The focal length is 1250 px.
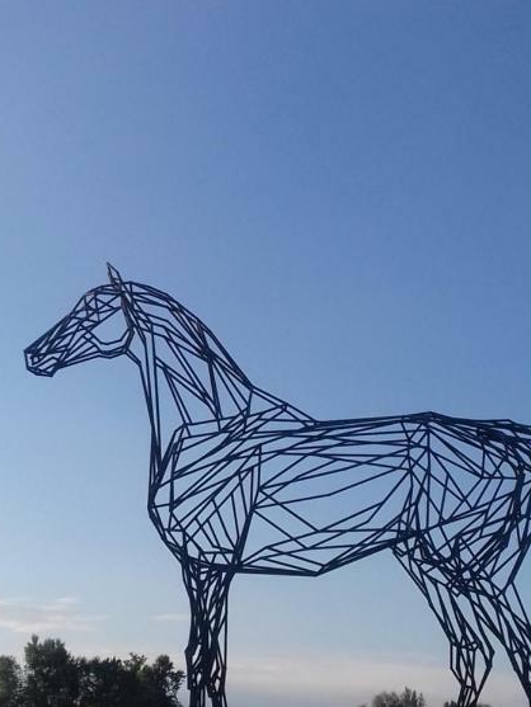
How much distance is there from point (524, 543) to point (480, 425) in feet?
3.90

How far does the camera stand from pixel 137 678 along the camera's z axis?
2336cm

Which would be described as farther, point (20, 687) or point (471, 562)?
point (20, 687)

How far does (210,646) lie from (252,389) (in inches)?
100

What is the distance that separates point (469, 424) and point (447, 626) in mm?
1966

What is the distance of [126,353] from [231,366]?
1.07 metres

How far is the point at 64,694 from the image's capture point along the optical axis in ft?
69.8

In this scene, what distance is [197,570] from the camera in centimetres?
1103

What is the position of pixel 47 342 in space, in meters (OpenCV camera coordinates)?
(-2.24, -0.11, 12.88)

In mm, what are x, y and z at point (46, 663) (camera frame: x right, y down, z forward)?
(-3898, 5520, 22173)

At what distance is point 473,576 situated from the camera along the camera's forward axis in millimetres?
11676

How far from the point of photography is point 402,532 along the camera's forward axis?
451 inches

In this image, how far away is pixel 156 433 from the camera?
11.5 meters

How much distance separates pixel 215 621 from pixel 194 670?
0.47 metres

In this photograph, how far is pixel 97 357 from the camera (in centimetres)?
1278

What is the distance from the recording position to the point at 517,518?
11.6 m

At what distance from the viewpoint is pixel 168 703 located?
72.2ft

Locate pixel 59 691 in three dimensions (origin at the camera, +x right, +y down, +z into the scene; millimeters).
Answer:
(-3538, 5797, 21346)

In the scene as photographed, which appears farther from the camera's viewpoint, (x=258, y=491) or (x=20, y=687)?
(x=20, y=687)

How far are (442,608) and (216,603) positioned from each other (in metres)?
2.32
